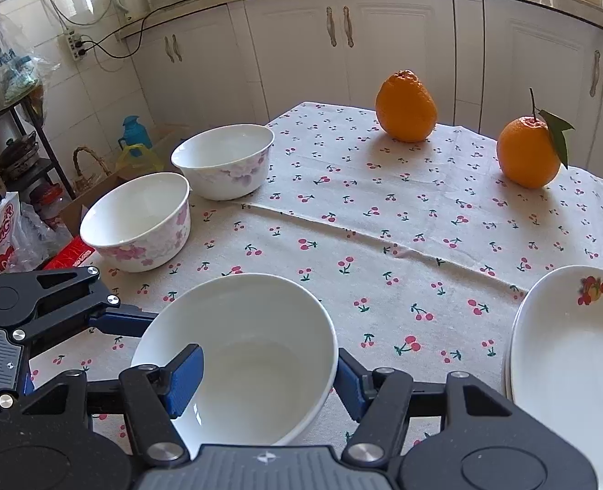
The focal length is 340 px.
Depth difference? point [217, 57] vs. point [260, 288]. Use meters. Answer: 1.090
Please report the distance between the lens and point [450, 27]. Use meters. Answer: 0.759
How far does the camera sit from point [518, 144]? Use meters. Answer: 0.306
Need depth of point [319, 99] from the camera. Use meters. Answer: 1.178
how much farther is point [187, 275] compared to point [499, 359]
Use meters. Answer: 0.088
